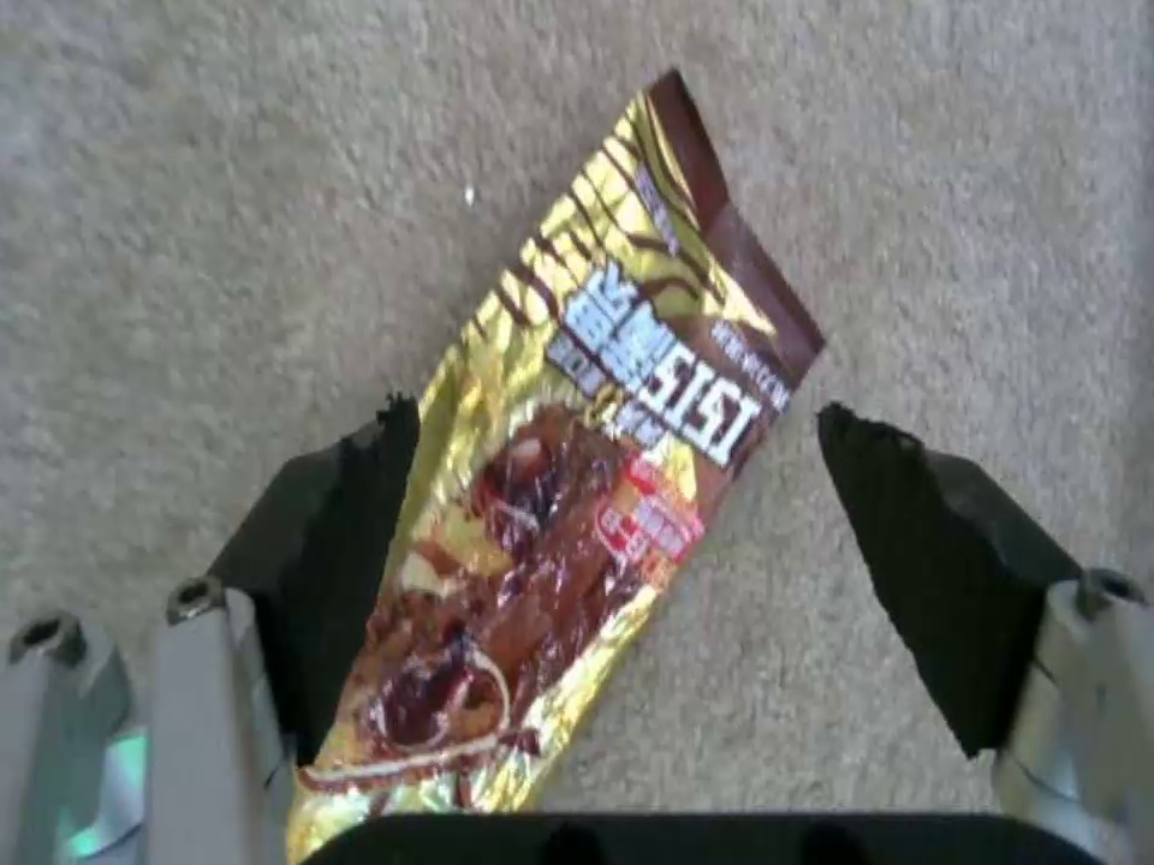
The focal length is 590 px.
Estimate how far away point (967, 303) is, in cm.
18.7
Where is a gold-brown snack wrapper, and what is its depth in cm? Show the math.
Location: (577, 481)
Edges: (422, 429), (667, 588)
Span in the image = √((667 - 422)² + (588 - 429)²) = 292 px
Actual span ≈ 6.7 cm
Depth = focal length · actual span / span in the image = 590 · 6.7 / 292 = 13.5 cm
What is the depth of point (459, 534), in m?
0.13
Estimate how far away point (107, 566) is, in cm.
12.1
